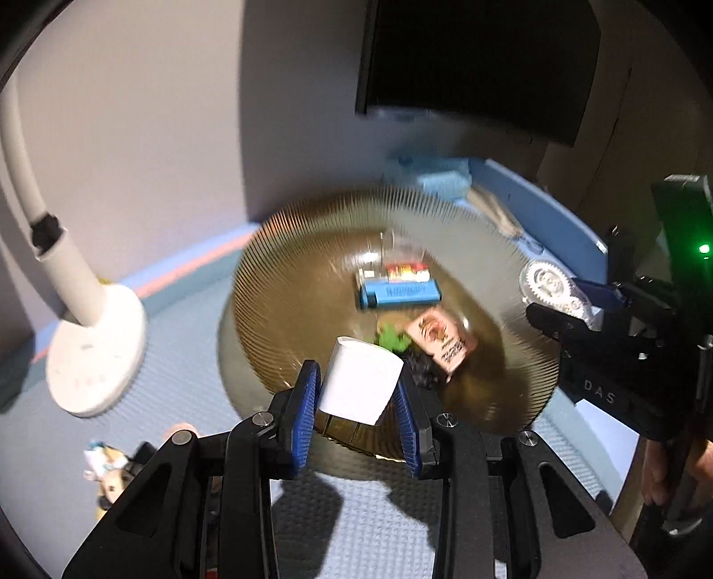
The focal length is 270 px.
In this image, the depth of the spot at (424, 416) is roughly 8.2 centimetres.
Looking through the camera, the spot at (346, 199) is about 26.9 centimetres away.
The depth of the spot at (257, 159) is 28.5 centimetres.
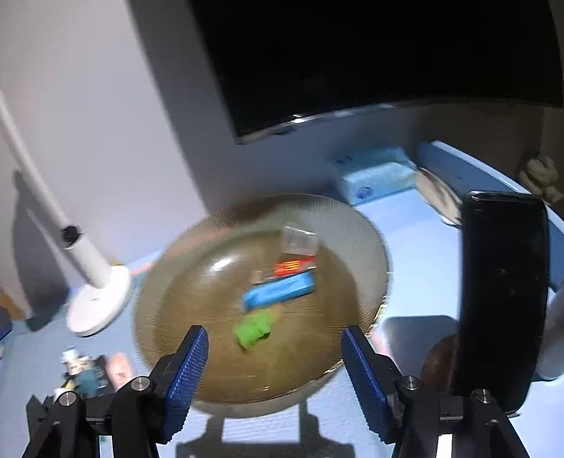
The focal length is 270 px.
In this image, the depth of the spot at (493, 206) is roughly 12.6 centimetres.
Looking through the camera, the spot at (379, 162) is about 43.0 centimetres away.
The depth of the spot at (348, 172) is 43.2 centimetres.
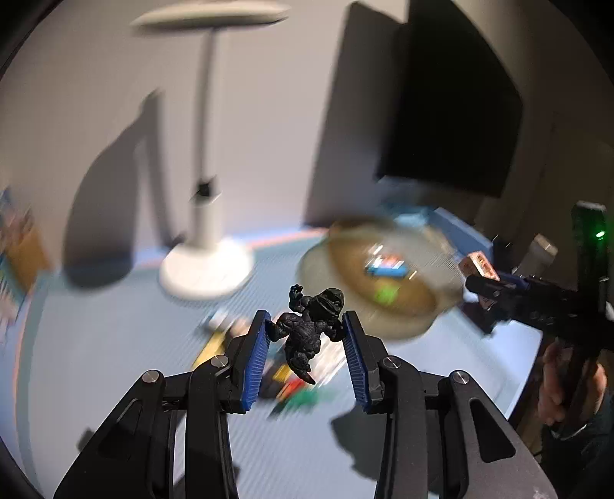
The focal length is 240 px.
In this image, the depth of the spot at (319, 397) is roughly 23.7 centimetres.
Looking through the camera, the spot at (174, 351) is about 24.5 centimetres away.
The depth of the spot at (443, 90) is 35.8 centimetres.
